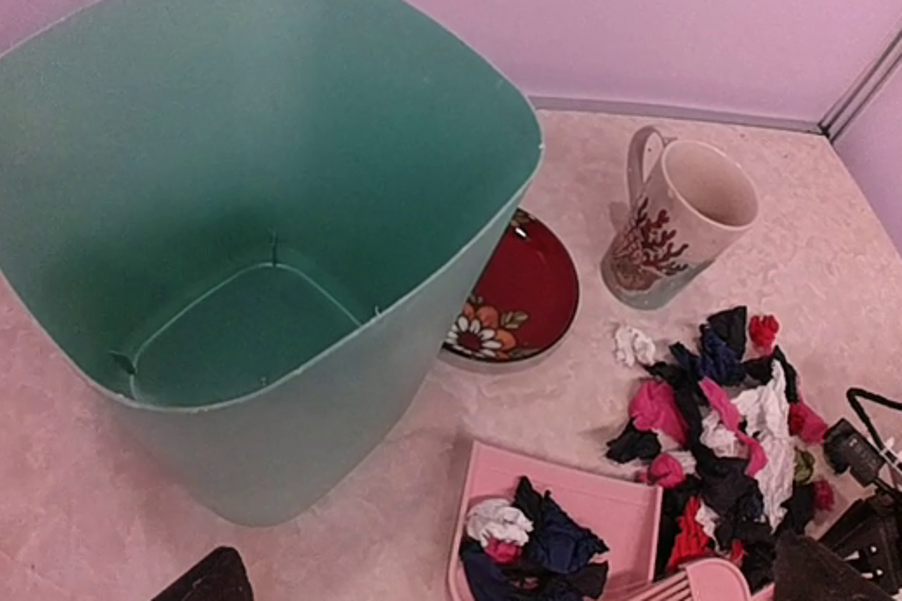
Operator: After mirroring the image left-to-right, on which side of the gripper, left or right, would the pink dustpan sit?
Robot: Left
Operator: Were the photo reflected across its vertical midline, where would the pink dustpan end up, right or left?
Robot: Left
